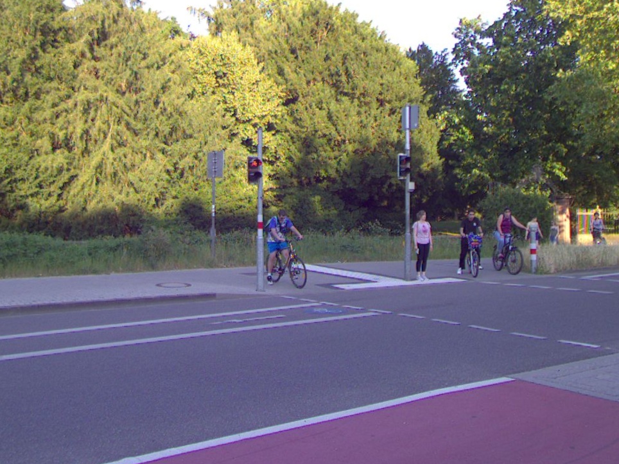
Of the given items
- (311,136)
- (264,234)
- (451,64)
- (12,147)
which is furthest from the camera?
(451,64)

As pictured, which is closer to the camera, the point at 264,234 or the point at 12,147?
the point at 264,234

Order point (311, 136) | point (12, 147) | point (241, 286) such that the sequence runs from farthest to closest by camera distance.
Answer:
point (311, 136)
point (12, 147)
point (241, 286)

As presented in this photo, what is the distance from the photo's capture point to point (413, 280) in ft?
50.8

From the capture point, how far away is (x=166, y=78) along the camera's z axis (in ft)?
115

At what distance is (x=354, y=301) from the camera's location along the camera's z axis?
1152cm

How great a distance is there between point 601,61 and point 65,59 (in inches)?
1008

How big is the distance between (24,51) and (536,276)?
27944mm

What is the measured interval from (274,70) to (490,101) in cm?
1787

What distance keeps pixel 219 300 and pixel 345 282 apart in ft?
12.9

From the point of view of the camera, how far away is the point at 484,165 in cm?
4900

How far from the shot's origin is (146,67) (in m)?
34.4

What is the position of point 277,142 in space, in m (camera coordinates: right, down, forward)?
(-2.12, -5.50, 40.00)

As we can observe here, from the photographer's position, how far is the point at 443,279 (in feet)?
51.9

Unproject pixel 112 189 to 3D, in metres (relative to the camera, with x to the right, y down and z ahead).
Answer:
(-10.59, -2.16, 32.78)

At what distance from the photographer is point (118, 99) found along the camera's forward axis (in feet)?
108

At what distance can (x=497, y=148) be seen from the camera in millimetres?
50632

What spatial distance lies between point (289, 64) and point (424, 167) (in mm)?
10919

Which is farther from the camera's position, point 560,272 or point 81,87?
point 81,87

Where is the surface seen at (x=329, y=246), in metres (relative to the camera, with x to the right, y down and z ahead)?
(0.61, 0.48, 21.92)

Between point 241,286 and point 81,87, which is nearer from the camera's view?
point 241,286

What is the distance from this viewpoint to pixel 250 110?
38098mm

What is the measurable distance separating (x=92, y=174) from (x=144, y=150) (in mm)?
3356
